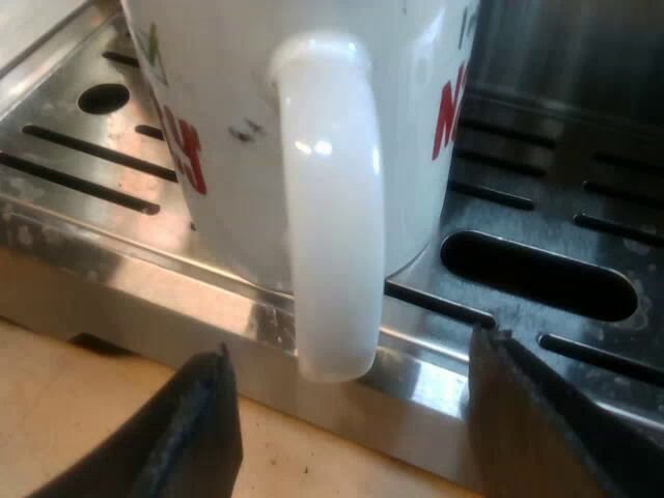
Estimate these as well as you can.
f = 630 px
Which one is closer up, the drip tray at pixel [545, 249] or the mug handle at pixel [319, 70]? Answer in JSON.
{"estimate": "mug handle"}

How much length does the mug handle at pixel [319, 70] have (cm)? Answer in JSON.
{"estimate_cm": 6.6}

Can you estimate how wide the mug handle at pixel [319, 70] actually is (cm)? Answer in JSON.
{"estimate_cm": 1.6}

